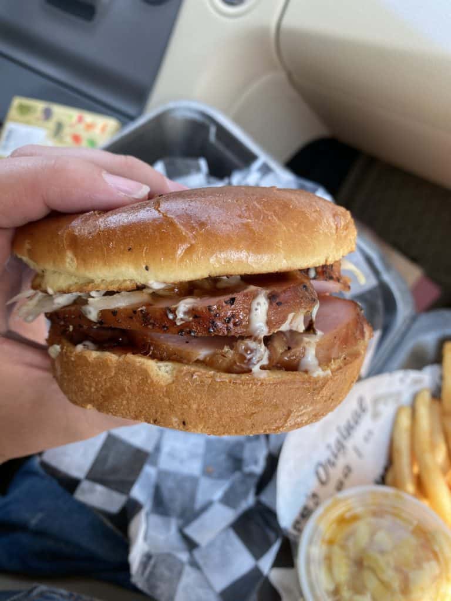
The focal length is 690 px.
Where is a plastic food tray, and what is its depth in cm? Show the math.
Position in the image: (239, 154)
Endpoints: (155, 110), (410, 320)
Size in the image = sqrt((410 - 155)^2 + (320 - 110)^2) = 330 px
True size: about 20.0 cm
Depth = focal length * true size / size in the image = 690 * 20.0 / 330 = 41.8 cm
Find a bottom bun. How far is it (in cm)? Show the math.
Position in the image: (202, 392)
Endpoints: (57, 380), (342, 399)
Size in the image = sqrt((342 - 57)^2 + (399 - 380)^2) = 286 px
True size: about 9.4 cm
Depth = focal length * true size / size in the image = 690 * 9.4 / 286 = 22.7 cm
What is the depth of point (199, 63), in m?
0.417
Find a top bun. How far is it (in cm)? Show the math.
Position in the image: (185, 239)
Endpoints: (17, 253), (352, 222)
Size in the image = sqrt((352 - 17)^2 + (253 - 222)^2) = 336 px
True size: about 10.5 cm
Depth = focal length * true size / size in the image = 690 * 10.5 / 336 = 21.6 cm
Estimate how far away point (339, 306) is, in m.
0.253
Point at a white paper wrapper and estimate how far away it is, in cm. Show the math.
Position in the image: (344, 445)
Endpoints: (278, 518), (430, 365)
Size in the image = sqrt((430 - 278)^2 + (518 - 365)^2) = 216 px
True size: about 11.2 cm
Depth = focal length * true size / size in the image = 690 * 11.2 / 216 = 35.8 cm
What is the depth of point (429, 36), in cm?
29.9
